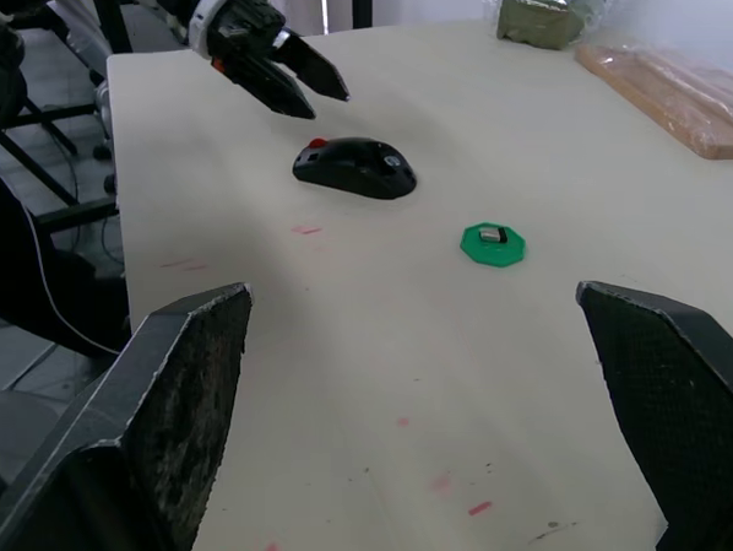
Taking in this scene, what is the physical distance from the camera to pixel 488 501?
0.22 m

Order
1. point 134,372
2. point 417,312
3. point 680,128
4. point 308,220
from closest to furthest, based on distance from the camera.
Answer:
1. point 134,372
2. point 417,312
3. point 308,220
4. point 680,128

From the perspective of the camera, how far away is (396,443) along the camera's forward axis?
0.24m

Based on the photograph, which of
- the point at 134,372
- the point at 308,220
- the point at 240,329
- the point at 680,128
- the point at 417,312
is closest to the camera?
the point at 134,372

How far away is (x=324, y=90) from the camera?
1.406ft

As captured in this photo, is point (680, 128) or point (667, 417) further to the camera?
point (680, 128)

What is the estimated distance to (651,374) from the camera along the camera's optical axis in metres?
0.08

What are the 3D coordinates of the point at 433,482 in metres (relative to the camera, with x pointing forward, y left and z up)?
(0.226, -0.031, -0.097)

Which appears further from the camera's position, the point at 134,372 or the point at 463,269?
the point at 463,269

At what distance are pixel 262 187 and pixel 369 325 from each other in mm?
184

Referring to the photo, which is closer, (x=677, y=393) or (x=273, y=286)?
(x=677, y=393)

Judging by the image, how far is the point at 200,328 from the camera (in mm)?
74

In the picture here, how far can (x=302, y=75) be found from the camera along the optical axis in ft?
1.38

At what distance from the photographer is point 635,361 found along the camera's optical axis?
0.08 meters

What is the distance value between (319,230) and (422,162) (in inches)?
5.33

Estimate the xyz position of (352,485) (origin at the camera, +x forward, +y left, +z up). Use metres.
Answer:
(0.226, 0.007, -0.098)

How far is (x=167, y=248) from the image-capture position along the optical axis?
35.6 centimetres

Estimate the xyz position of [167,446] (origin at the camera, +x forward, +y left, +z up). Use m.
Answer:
(0.063, 0.026, -0.022)

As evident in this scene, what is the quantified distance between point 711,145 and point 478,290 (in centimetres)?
32.9

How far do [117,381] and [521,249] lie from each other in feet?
1.04

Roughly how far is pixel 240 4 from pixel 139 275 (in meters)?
0.21

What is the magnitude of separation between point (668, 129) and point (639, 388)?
54.8cm

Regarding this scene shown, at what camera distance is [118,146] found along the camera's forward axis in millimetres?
472
